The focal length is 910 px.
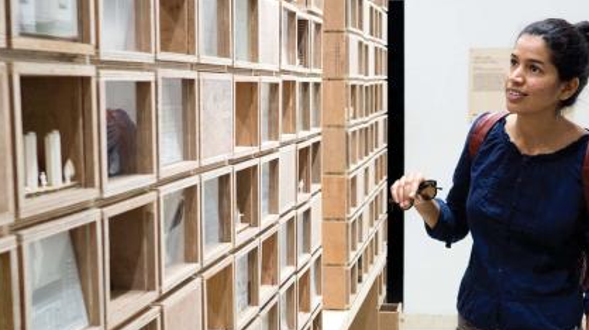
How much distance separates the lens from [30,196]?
3.32 feet

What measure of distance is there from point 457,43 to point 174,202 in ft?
14.7

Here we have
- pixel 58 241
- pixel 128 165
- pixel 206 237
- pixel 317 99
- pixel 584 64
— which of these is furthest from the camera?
pixel 317 99

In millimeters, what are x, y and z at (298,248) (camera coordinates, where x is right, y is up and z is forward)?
(9, -216, 2334)

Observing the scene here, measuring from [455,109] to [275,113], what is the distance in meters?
3.80

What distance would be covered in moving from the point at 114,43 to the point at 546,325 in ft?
3.72

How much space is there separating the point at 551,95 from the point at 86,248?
1160 millimetres

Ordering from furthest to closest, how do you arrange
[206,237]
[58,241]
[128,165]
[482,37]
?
[482,37], [206,237], [128,165], [58,241]

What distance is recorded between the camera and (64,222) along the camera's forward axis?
1.06 metres

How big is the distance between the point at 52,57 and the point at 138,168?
0.96 ft

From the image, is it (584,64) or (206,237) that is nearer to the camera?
(206,237)

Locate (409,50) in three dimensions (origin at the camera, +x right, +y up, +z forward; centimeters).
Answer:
(73, 72, 577)

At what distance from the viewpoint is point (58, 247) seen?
3.58ft

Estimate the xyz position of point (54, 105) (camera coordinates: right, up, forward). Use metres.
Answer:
(-0.29, 0.07, 1.11)

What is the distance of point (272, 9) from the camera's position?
205 centimetres

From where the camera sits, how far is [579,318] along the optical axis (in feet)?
6.44

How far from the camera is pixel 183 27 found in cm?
149

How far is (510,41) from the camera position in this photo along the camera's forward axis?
5.70m

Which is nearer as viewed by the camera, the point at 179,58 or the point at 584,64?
the point at 179,58

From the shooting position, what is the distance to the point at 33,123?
3.59 ft

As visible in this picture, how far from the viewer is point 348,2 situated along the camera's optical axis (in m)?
3.53

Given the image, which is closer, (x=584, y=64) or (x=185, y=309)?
(x=185, y=309)

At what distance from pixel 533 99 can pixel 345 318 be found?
5.43 feet
